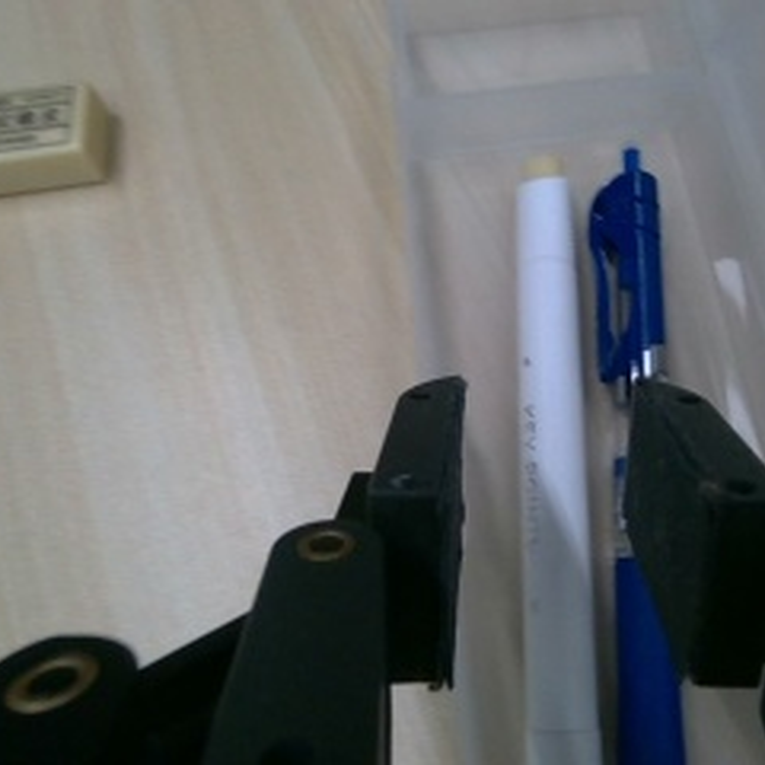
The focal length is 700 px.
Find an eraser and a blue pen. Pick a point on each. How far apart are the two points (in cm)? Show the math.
Eraser: at (27, 138), depth ≈ 16.2 cm
Blue pen: at (632, 253), depth ≈ 15.0 cm
Offset in the image plane ≈ 14.3 cm
Depth offset = 16.2 - 15.0 = 1.2 cm
Distance = sqrt(offset in the image plane^2 + depth offset^2) = sqrt(14.3^2 + 1.2^2) = 14.4 cm
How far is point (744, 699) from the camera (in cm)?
12.5
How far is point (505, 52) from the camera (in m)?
0.186
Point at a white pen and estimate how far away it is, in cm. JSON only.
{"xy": [553, 288], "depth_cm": 14.6}
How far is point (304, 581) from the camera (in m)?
0.063
